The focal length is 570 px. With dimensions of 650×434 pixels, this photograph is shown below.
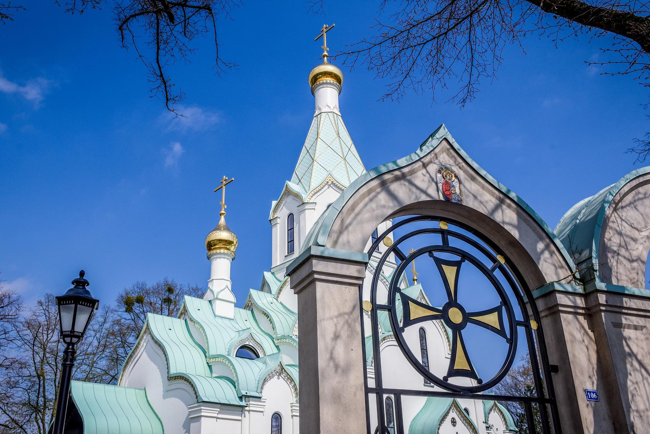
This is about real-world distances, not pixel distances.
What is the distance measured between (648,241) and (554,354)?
6.90 ft

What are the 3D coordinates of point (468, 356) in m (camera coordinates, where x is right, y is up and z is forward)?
(1.52, -1.48, 6.12)

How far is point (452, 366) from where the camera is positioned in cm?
591

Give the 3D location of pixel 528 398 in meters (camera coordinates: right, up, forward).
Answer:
(2.09, -1.86, 5.92)

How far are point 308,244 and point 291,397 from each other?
44.8ft

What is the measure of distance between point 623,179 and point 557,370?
2626 millimetres

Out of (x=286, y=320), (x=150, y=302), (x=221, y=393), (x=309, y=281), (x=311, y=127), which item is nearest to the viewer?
(x=309, y=281)

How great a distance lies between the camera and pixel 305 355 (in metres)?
5.31

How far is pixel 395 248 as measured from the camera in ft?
20.1

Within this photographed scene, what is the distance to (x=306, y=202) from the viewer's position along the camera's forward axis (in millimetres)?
23437

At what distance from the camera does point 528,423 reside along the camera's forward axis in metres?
5.96

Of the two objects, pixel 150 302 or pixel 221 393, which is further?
pixel 150 302

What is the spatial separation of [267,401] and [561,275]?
1291cm

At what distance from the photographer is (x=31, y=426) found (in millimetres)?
23701

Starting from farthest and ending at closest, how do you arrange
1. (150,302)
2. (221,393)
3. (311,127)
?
(150,302) → (311,127) → (221,393)

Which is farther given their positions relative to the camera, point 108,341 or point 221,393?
point 108,341

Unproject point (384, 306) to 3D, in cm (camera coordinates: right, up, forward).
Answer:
(57, -87, 555)

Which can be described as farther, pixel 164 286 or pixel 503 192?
pixel 164 286

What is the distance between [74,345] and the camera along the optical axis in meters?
6.15

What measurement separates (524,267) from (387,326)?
14784mm

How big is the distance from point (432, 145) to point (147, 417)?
47.4 feet

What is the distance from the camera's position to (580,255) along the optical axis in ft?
23.1

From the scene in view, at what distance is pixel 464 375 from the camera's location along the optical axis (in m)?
6.11
